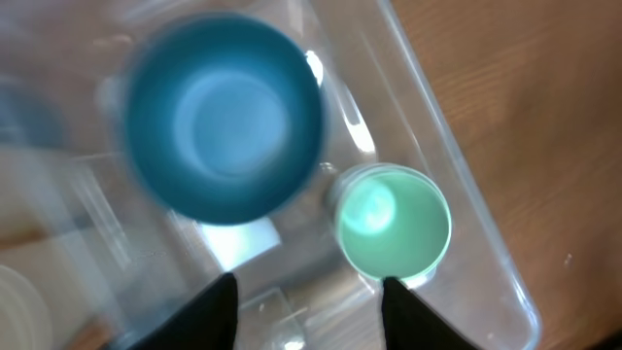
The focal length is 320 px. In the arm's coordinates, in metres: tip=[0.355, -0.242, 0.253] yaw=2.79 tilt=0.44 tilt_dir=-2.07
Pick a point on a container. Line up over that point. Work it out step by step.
Container: at (113, 257)
Spot straight below the gripper: (295, 200)
Gap right in the picture ≈ -0.201 m
Gap up in the picture ≈ -0.063 m
Picture right, in the arm's axes = (cos(yaw), sin(yaw)) = (cos(2.79), sin(2.79)) = (-0.939, 0.344)
Picture up, in the arm's axes = (-sin(yaw), cos(yaw)) = (-0.344, -0.939)
Move = gap right * picture right + gap up * picture up = -0.201 * (-0.939, 0.344) + (-0.063) * (-0.344, -0.939) = (0.210, -0.010) m
Target = tip + move = (0.355, -0.242) + (0.210, -0.010) = (0.565, -0.252) m
Distance to move = sqrt(0.210^2 + (-0.010)^2) = 0.210 m
Lined up already (within 0.02 m)? 0.210 >= 0.02, so no
